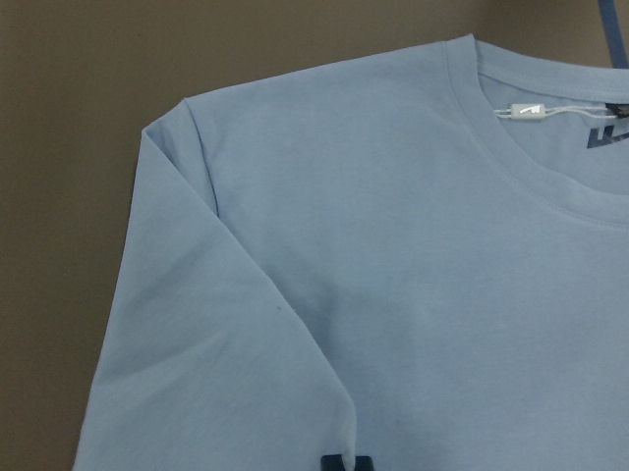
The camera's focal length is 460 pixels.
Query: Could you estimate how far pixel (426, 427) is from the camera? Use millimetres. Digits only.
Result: 201
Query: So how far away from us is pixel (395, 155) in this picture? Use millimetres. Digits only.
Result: 241
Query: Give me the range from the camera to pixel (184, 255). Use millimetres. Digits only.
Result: 216
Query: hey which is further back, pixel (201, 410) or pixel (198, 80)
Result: pixel (198, 80)
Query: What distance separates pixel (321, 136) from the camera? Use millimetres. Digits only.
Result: 243
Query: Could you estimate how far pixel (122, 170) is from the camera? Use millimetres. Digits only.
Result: 234
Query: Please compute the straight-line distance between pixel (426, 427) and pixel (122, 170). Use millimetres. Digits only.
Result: 192
